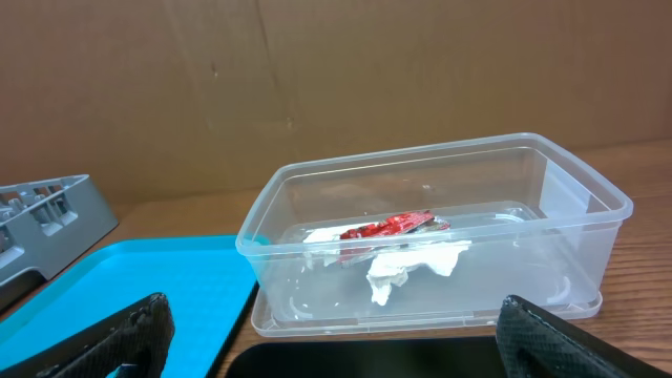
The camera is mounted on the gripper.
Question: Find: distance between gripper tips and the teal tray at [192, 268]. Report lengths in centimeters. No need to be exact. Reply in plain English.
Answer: Measured from the fingertips, the teal tray at [192, 268] is 41 cm away.

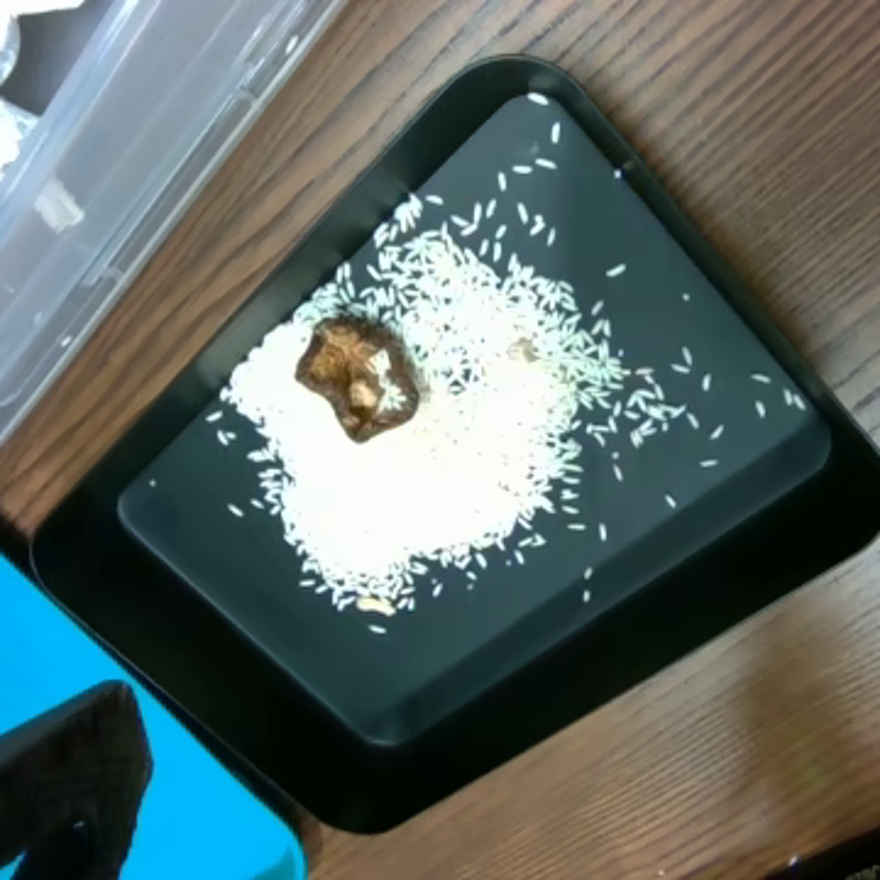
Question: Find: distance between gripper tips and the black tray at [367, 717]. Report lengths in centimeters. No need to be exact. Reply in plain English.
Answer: Measured from the fingertips, the black tray at [367, 717] is 29 cm away.

